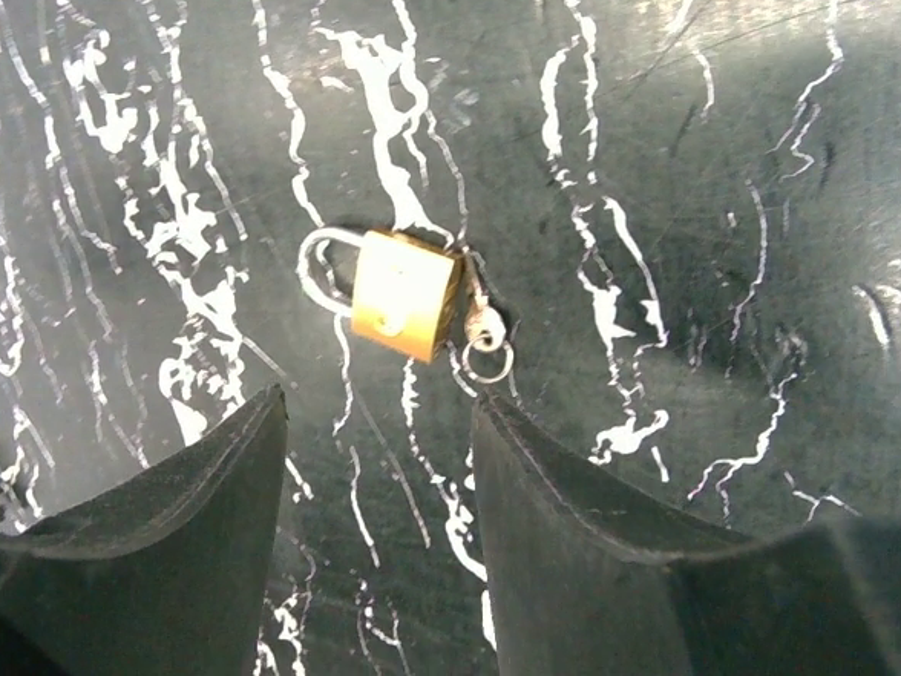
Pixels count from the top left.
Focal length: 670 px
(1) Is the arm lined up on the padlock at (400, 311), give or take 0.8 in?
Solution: no
